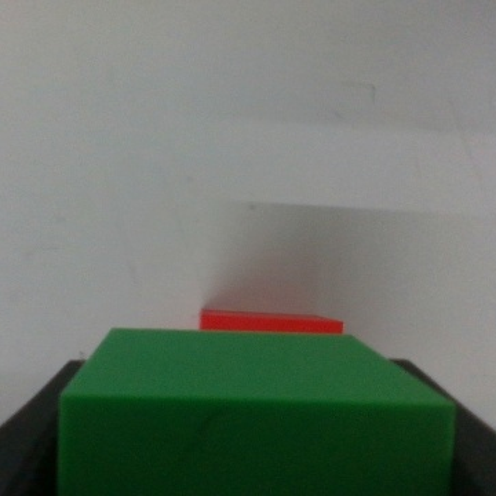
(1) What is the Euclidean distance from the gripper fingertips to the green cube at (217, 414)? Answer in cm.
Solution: 3.3 cm
